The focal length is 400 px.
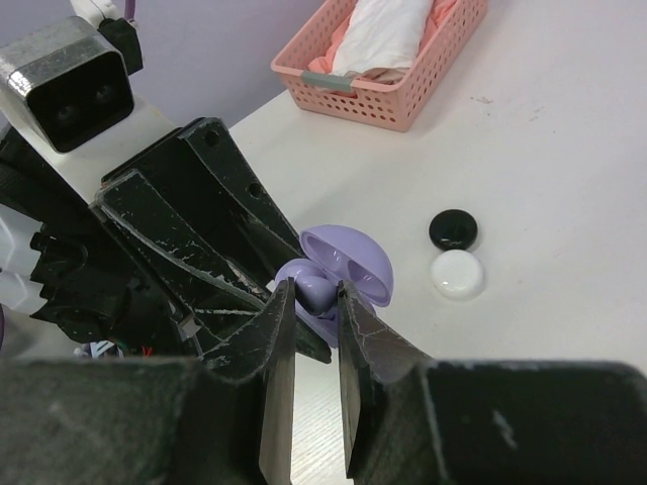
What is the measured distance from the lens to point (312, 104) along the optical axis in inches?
22.80

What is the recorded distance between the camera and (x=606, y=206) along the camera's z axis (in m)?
0.383

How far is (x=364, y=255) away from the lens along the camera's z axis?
154 mm

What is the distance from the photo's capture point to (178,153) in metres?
0.192

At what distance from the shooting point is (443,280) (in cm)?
38.6

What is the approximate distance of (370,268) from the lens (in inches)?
5.98

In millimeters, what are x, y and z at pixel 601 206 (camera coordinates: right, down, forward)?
(274, -37, 385)

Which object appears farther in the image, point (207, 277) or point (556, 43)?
point (556, 43)

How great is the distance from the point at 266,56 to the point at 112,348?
19.69 inches

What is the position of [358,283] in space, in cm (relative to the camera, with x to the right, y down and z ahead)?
(1.4, 1.6, 15.8)

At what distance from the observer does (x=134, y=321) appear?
43.2 cm

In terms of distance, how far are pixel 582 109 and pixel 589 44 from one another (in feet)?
0.371

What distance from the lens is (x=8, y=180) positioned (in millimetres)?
212

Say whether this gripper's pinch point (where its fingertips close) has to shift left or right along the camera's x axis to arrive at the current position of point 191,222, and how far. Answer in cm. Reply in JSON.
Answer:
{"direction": "left", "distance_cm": 6.5}

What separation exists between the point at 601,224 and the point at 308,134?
1.241 feet

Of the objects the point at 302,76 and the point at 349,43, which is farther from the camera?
the point at 349,43

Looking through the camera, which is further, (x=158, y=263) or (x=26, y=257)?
(x=26, y=257)

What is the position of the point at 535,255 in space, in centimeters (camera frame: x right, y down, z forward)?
(20.6, 1.1, 38.1)

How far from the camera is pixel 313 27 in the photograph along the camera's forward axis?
58.2cm

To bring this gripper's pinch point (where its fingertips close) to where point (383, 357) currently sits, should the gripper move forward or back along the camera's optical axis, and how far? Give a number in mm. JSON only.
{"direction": "back", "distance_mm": 72}

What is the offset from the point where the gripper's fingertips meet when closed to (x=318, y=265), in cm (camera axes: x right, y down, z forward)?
(0.0, -0.8, 1.3)

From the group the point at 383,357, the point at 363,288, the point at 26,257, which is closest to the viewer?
the point at 383,357

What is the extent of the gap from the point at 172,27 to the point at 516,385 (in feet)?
2.151

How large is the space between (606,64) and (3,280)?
66.5 centimetres

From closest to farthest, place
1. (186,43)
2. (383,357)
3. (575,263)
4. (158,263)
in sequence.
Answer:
1. (383,357)
2. (158,263)
3. (575,263)
4. (186,43)

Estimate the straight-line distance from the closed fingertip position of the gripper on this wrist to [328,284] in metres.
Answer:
0.005

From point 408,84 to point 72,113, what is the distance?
1.268 ft
